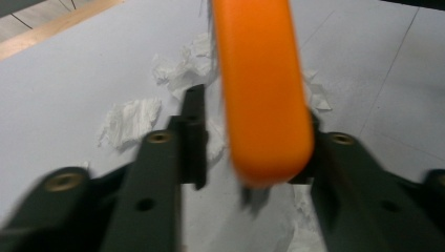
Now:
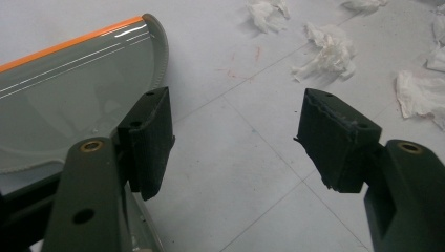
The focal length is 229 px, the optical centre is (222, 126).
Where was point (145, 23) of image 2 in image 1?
out of view
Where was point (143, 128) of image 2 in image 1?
on the gripper
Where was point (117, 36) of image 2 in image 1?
out of view
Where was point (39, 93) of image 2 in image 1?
out of view
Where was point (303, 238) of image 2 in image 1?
out of view
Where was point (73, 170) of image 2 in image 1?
on the gripper
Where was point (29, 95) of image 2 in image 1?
out of view
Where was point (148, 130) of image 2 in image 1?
on the gripper
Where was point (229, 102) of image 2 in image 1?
out of view
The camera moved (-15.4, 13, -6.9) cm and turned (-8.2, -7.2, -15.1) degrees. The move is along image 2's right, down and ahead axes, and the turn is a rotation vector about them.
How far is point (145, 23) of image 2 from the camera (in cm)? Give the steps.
Same point in image 1: out of view, so can't triangulate
Estimated depth ≈ 23.3 cm
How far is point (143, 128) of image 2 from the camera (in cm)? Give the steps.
Same point in image 1: it moves with the camera, so can't triangulate
Estimated depth ≈ 7.8 cm
